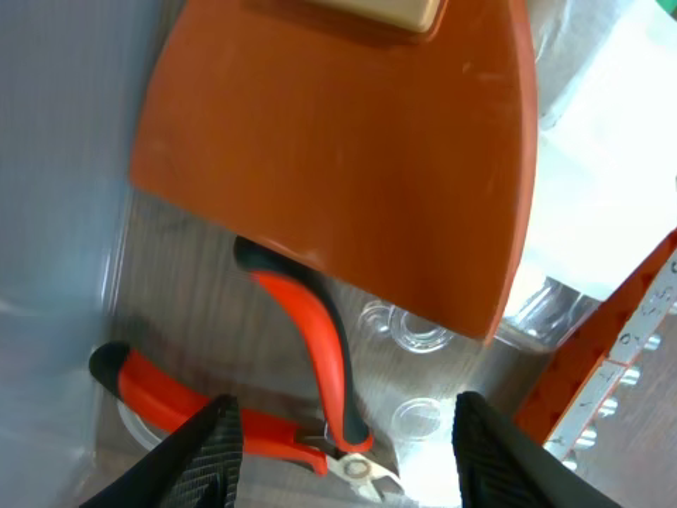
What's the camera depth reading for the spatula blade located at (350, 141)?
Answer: around 9.3 cm
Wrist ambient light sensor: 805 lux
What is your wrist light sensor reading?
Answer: 805 lux
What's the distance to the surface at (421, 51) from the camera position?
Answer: around 8.3 cm
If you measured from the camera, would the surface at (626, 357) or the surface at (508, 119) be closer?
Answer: the surface at (508, 119)
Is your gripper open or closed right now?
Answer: It's open.
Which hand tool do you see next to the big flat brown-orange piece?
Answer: A pair of red-and-black pliers or cutters.
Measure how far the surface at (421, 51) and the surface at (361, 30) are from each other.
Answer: around 1.2 cm
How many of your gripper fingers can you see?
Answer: I can see two gripper fingers.
